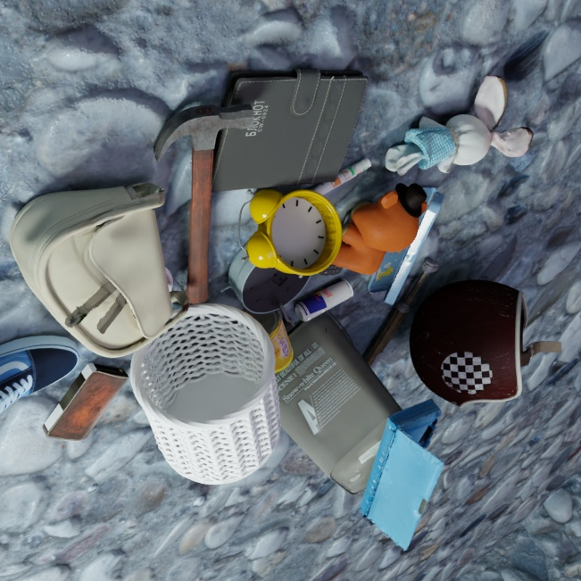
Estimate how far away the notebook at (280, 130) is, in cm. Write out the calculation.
Opposite edges: (218, 134), (353, 133)
Real span parallel to the image plane ≈ 17.1 cm
Span in pixels = √((353 − 218)² + (134 − 133)²) = 135 px
Focal length ≈ 820 px
Distance = focal length × real span ÷ span in pixels = 820 × 17.1 ÷ 135 = 103.9 cm
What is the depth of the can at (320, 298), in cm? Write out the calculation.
Opposite edges: (296, 314), (351, 284)
Real span parallel to the image plane ≈ 9.9 cm
Span in pixels = √((351 − 296)² + (314 − 284)²) = 63 px
Distance = focal length × real span ÷ span in pixels = 820 × 9.9 ÷ 63 = 128.9 cm
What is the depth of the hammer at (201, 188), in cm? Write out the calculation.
Opposite edges: (239, 104), (190, 304)
Real span parallel to the image plane ≈ 25.5 cm
Span in pixels = √((239 − 190)² + (304 − 104)²) = 206 px
Distance = focal length × real span ÷ span in pixels = 820 × 25.5 ÷ 206 = 101.5 cm
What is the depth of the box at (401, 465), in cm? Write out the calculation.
Opposite edges: (432, 399), (388, 537)
Real span parallel to the image plane ≈ 22.1 cm
Span in pixels = √((432 − 388)² + (537 − 399)²) = 145 px
Distance = focal length × real span ÷ span in pixels = 820 × 22.1 ÷ 145 = 125.0 cm
